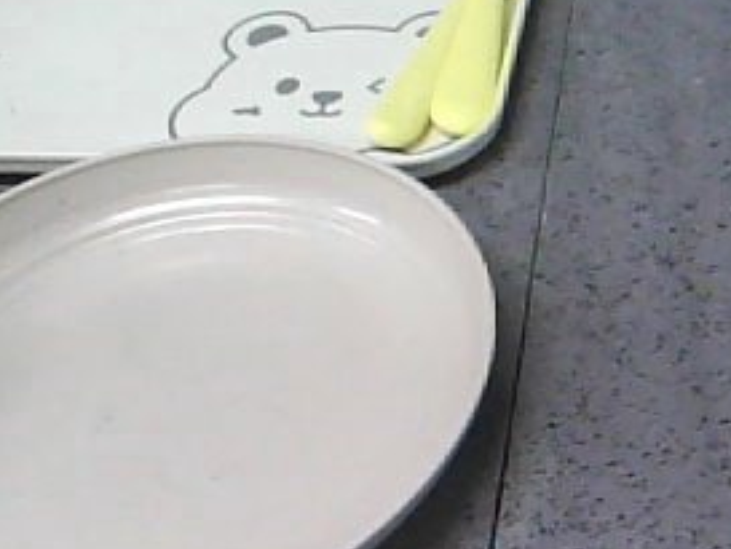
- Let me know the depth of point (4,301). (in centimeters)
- Roughly 44.3 centimeters.
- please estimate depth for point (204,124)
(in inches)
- Roughly 19.9 inches.
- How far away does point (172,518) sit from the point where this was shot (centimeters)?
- Roughly 36.8 centimeters.
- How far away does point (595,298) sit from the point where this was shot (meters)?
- Roughly 0.406 meters.
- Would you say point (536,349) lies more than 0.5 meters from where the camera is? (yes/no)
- No.
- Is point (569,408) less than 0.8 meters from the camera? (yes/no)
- Yes.
